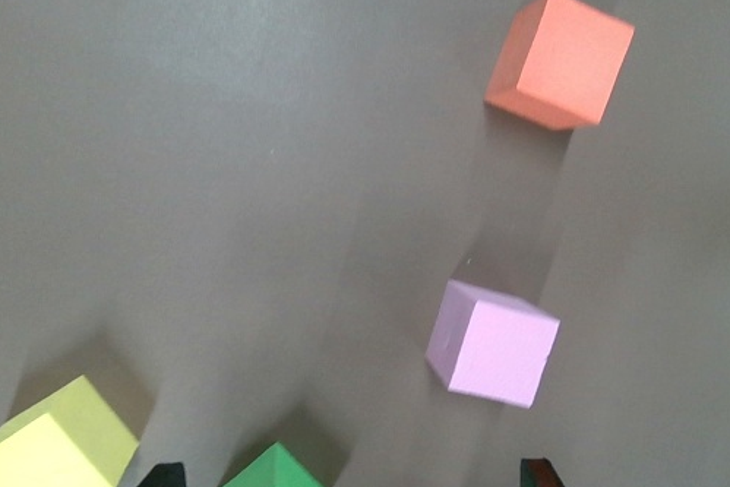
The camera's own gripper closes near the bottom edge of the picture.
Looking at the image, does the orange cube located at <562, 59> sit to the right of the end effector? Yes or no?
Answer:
yes
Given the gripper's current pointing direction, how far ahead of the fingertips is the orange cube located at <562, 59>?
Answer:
19.4 cm
